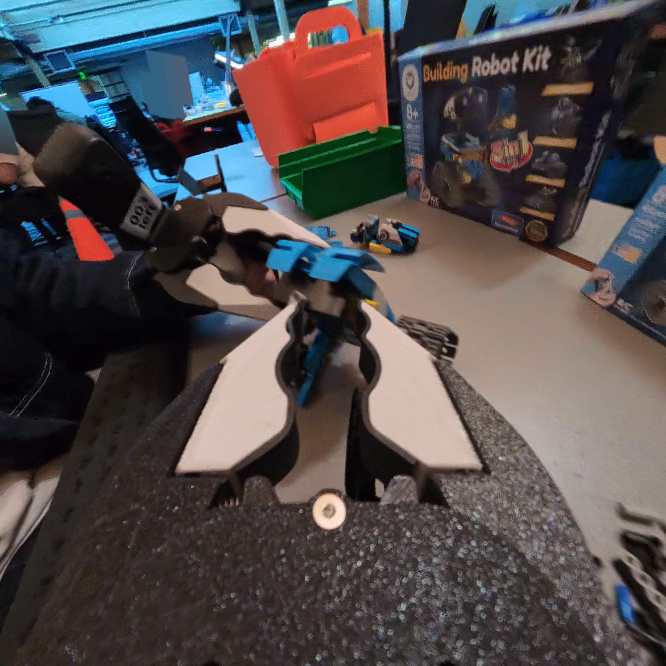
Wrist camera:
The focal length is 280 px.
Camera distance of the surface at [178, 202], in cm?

24.8 cm.

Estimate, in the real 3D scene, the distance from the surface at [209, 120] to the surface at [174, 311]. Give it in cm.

320.9 cm.

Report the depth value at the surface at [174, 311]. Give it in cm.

35.2 cm.

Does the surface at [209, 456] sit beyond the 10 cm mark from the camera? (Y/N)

N.

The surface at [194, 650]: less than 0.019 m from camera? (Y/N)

N.

